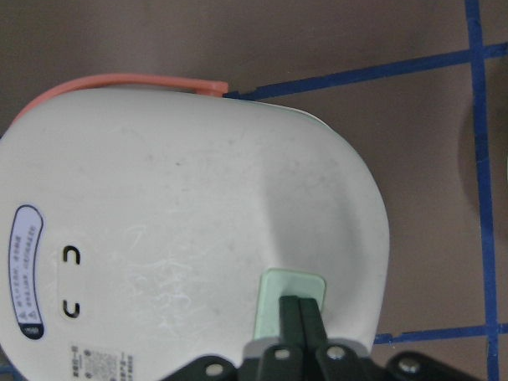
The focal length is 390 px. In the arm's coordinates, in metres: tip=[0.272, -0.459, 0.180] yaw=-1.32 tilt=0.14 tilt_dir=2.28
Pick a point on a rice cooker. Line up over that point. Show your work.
Rice cooker: pixel (167, 229)
Going straight down, the gripper lands at: (310, 214)
Offset right in the picture: about -0.052 m
Offset up in the picture: about 0.040 m (measured parallel to the ground, though from here the point appears below the landing spot)
Picture right, in the arm's axes = (cos(yaw), sin(yaw)) = (cos(-1.32), sin(-1.32)) = (0.248, -0.969)
Picture up, in the arm's axes = (-sin(yaw), cos(yaw)) = (0.969, 0.248)
Move = offset right * picture right + offset up * picture up = -0.052 * (0.248, -0.969) + 0.040 * (0.969, 0.248) = (0.026, 0.060) m
Goal = tip + move = (0.272, -0.459) + (0.026, 0.060) = (0.298, -0.399) m
Length of the move = sqrt(0.026^2 + 0.060^2) = 0.065 m
Already lined up (within 0.02 m)? 0.065 >= 0.02, so no
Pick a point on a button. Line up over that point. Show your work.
Button: pixel (288, 281)
Going straight down, the gripper lands at: (310, 214)
Offset right in the picture: about -0.004 m
Offset up in the picture: about 0.018 m (measured parallel to the ground, though from here the point appears below the landing spot)
Picture right, in the arm's axes = (cos(yaw), sin(yaw)) = (cos(-1.32), sin(-1.32)) = (0.248, -0.969)
Picture up, in the arm's axes = (-sin(yaw), cos(yaw)) = (0.969, 0.248)
Move = offset right * picture right + offset up * picture up = -0.004 * (0.248, -0.969) + 0.018 * (0.969, 0.248) = (0.016, 0.008) m
Goal = tip + move = (0.272, -0.459) + (0.016, 0.008) = (0.288, -0.451) m
Length of the move = sqrt(0.016^2 + 0.008^2) = 0.018 m
Already lined up (within 0.02 m)? 0.018 < 0.02, so yes
